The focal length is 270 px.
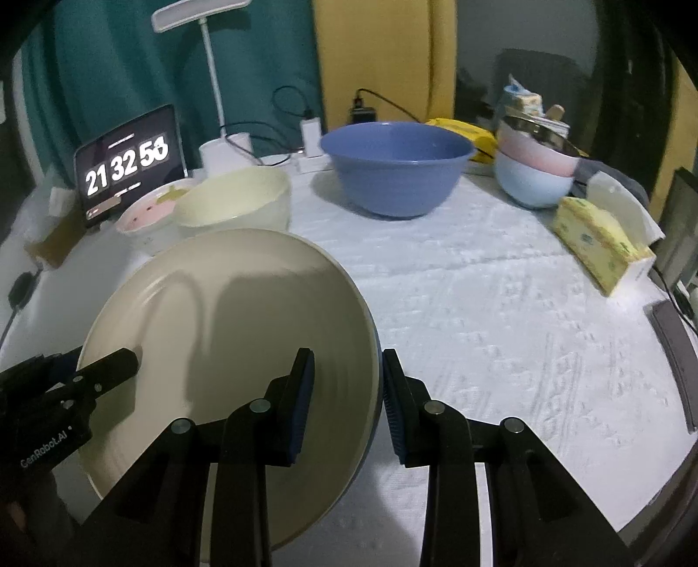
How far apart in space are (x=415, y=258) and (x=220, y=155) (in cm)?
35.4

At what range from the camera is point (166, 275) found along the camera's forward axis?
168 millimetres

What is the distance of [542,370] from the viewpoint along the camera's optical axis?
146mm

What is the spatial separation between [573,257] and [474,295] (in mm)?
155

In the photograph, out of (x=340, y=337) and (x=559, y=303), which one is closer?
(x=340, y=337)

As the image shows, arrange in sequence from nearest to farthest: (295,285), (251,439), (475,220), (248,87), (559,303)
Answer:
(251,439) → (295,285) → (559,303) → (475,220) → (248,87)

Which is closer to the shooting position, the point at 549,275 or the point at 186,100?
the point at 549,275

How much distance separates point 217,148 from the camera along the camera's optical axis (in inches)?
14.25

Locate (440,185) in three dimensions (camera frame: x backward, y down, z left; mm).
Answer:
(-226, -93, -88)

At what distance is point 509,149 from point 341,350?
304 mm

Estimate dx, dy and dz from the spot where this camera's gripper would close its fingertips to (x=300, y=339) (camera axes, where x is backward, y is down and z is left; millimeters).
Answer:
(-11, -8, 25)

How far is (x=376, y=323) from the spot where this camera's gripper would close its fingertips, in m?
0.066

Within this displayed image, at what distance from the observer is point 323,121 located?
0.420 metres

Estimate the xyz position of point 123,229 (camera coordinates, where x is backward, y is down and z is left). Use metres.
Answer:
(-0.236, -0.067, 0.266)

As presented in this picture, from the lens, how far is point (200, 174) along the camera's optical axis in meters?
0.431

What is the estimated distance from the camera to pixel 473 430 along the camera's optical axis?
68 mm

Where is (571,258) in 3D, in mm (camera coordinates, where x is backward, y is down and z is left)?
(-216, -29, -248)

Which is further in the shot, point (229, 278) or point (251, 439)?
point (229, 278)

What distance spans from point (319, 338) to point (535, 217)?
312 mm

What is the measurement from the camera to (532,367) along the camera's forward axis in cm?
14.9

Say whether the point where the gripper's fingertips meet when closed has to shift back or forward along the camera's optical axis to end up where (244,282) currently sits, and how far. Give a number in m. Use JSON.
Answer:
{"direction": "forward", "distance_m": 0.038}

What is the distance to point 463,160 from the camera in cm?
20.1

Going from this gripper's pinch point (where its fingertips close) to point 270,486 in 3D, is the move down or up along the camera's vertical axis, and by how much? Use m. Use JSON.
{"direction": "down", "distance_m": 0.053}

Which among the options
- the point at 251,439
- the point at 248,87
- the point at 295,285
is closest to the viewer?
the point at 251,439

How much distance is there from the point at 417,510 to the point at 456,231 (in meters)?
0.250

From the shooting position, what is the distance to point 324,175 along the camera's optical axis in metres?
0.381

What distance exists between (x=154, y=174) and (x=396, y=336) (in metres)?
0.476
